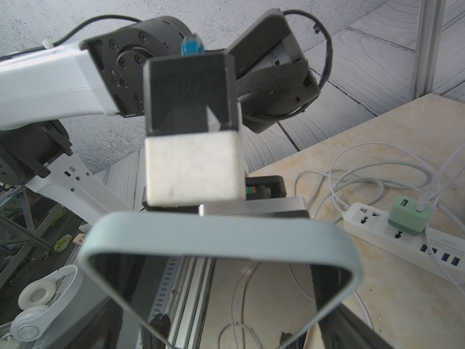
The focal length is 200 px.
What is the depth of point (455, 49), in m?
0.463
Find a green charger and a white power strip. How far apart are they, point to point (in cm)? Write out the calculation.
Green charger: at (407, 219), depth ~ 28.6 cm
White power strip: at (366, 224), depth ~ 33.7 cm
Offset in the image plane ~ 2.9 cm
Depth offset = 33.7 - 28.6 = 5.1 cm
Distance = sqrt(offset in the image plane**2 + depth offset**2) = sqrt(2.9**2 + 5.1**2) = 5.9 cm
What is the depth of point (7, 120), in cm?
22.3
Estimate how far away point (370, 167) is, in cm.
44.3
